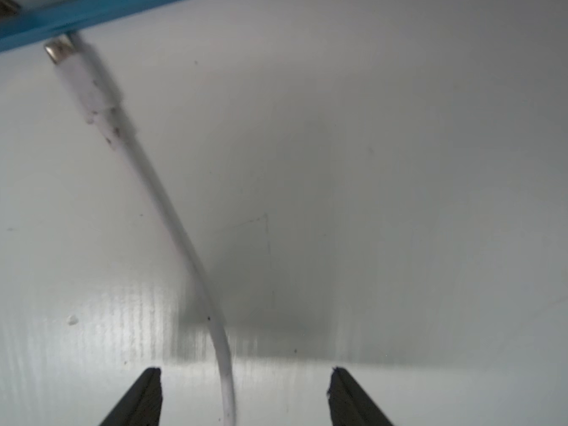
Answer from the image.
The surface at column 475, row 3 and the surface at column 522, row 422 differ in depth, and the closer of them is the surface at column 475, row 3.
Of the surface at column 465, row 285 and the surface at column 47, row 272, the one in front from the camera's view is the surface at column 47, row 272.
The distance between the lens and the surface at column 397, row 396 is 0.115 meters.
